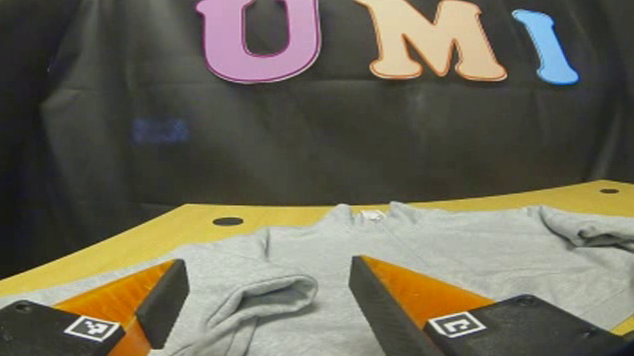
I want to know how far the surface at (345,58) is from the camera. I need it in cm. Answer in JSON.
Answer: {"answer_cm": 62.0}
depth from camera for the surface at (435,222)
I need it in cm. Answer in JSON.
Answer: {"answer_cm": 47.3}
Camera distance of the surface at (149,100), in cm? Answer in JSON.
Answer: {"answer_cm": 61.1}
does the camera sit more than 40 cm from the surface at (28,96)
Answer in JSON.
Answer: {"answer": true}
